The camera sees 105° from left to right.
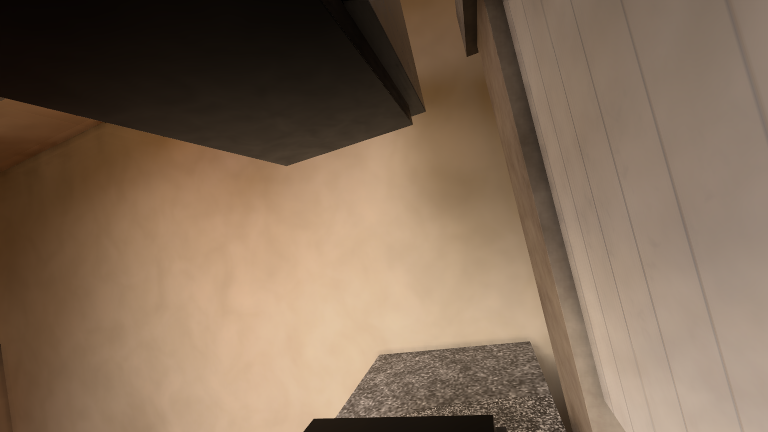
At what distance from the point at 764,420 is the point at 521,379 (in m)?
1.148

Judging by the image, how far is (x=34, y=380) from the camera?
2867 millimetres

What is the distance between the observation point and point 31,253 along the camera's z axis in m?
2.858

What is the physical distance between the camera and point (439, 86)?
65.52 inches

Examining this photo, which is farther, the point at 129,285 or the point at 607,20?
the point at 129,285

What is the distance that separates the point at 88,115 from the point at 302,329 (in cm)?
179.1

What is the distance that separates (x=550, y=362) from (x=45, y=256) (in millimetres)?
4252

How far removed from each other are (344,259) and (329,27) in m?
1.604

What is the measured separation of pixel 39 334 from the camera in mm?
2834

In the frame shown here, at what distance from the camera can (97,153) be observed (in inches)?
100.41

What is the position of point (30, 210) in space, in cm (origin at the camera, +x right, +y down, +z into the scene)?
(-340.7, -5.3, 285.5)

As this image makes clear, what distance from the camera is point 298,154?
749mm

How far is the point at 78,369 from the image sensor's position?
2.661 meters

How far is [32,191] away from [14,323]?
1.352 m

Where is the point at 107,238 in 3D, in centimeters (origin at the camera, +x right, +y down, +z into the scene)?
(-235.5, 19.2, 252.4)

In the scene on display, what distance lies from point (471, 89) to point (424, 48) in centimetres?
36.9

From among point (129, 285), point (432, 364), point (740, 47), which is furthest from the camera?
point (129, 285)

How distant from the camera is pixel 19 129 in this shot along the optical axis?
2.375 meters

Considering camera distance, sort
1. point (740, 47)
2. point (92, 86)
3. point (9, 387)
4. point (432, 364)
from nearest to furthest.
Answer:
point (740, 47) < point (92, 86) < point (432, 364) < point (9, 387)

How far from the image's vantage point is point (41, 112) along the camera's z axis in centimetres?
222.8

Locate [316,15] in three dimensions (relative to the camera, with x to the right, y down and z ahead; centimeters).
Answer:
(-7.2, -21.3, 31.4)

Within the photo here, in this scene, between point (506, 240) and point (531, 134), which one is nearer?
point (531, 134)

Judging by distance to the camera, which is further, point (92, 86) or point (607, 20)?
point (92, 86)
